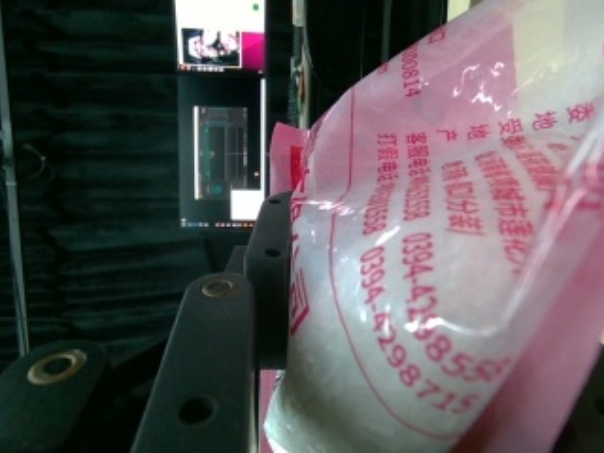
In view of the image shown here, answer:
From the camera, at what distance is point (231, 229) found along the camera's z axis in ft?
6.932

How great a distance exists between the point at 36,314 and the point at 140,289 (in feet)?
2.177

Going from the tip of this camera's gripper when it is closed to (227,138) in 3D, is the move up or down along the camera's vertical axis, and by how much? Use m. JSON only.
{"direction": "up", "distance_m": 0.438}

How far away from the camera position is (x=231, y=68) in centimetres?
200.7

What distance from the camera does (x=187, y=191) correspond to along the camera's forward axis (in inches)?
82.39

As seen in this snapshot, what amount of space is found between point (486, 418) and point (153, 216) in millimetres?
2590

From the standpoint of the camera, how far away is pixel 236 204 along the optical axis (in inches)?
82.37

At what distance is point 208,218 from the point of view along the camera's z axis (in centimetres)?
210.7

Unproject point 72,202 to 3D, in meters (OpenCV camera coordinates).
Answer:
(-1.349, -0.139, 2.483)

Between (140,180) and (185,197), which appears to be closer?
(185,197)

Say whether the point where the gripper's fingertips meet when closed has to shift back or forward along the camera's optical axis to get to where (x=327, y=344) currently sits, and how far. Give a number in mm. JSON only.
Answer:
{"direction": "back", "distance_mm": 40}

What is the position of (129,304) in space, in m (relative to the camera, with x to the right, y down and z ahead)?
(-1.062, 0.484, 2.583)

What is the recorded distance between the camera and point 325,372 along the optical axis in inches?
2.84

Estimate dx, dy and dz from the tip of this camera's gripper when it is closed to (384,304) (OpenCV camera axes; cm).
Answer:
(-0.2, 0.5, -4.6)

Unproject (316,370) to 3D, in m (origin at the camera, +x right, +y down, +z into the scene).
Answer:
(0.003, 0.026, 0.074)

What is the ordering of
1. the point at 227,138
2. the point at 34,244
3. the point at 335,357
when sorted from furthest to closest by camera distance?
the point at 34,244 → the point at 227,138 → the point at 335,357

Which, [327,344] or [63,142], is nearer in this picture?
[327,344]

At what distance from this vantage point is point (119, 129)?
7.885 feet

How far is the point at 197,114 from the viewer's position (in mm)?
2029

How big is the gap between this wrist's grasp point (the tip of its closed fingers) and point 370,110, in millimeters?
42

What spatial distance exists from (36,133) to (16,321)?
1171mm

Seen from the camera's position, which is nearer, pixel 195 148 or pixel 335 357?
pixel 335 357

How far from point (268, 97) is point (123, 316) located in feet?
5.317

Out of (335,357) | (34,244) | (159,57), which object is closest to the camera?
(335,357)

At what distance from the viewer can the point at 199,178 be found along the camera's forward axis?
2.076 m

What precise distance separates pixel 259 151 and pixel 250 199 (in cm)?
24.0

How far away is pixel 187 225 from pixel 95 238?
30.28 inches
